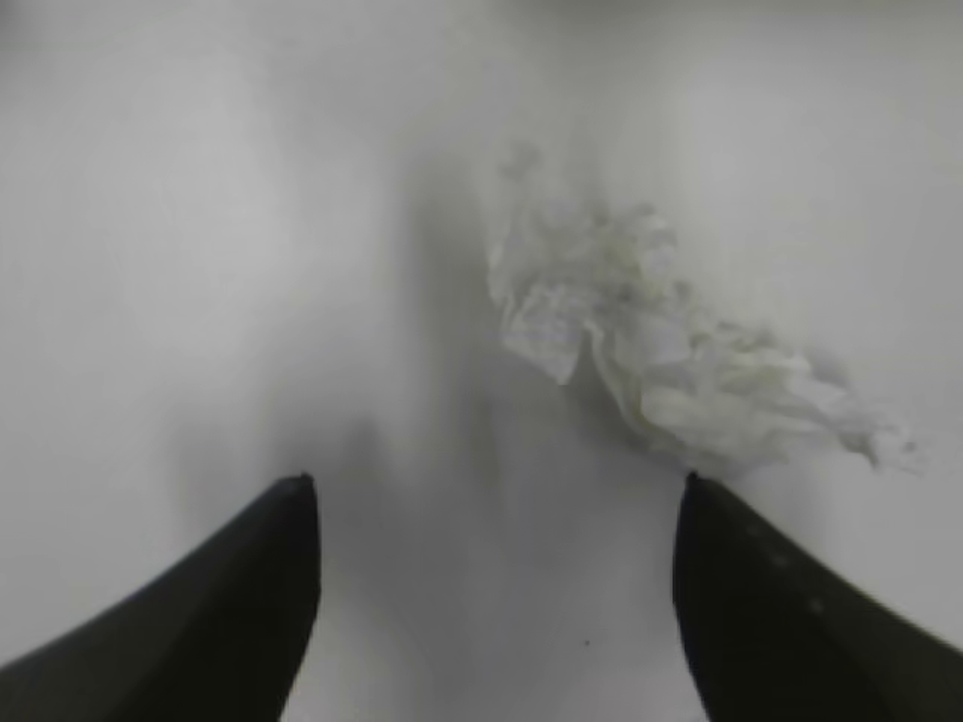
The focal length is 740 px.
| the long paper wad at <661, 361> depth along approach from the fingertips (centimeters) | 5.4 |
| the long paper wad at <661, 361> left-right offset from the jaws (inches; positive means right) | +1.5 |
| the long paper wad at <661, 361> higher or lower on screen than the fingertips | higher |
